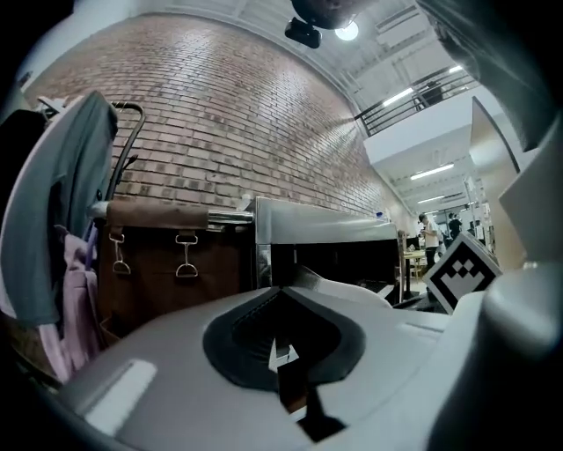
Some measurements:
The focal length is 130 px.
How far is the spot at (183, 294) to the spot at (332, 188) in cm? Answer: About 127.7 cm.
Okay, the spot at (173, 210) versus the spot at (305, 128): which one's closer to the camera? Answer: The spot at (173, 210).
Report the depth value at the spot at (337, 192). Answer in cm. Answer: About 122.6 cm.
